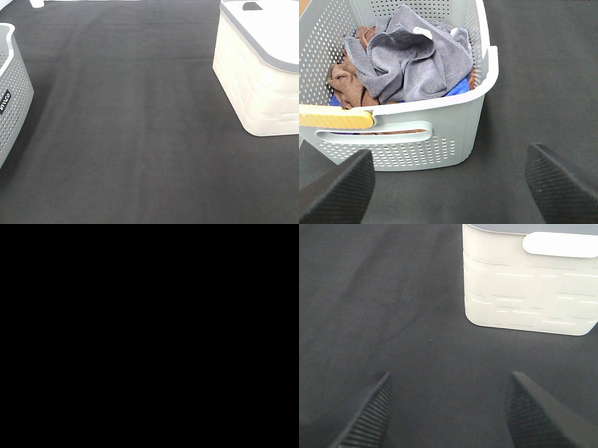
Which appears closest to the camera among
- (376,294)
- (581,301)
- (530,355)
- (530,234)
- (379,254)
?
(530,234)

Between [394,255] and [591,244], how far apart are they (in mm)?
404

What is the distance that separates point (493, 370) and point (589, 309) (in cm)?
16.5

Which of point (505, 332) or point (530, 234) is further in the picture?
point (505, 332)

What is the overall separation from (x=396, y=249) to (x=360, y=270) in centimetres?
10.0

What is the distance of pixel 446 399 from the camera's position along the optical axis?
0.376 meters

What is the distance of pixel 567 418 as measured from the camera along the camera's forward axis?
7.8 cm

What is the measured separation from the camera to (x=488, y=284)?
36.3 centimetres

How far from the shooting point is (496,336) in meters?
0.440

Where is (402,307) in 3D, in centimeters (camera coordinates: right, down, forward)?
(-8.5, -5.3, 48.0)

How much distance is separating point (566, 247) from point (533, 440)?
266mm

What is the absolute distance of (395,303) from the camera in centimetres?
48.6

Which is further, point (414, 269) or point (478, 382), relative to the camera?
point (414, 269)

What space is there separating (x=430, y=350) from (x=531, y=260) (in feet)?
0.672

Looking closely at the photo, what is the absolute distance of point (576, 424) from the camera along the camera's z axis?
0.247ft

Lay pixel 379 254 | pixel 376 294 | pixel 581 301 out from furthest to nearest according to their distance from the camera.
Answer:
pixel 379 254 > pixel 376 294 > pixel 581 301

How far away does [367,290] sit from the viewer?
507mm

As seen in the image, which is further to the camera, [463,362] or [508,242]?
[463,362]

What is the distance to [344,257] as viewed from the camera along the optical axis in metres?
0.568

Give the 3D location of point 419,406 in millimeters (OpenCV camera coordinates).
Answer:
(-40, 98, 370)

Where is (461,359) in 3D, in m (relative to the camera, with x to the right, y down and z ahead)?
(0.021, 0.037, 0.414)

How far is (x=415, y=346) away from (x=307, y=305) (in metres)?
0.224

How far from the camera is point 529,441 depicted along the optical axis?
9.1 cm
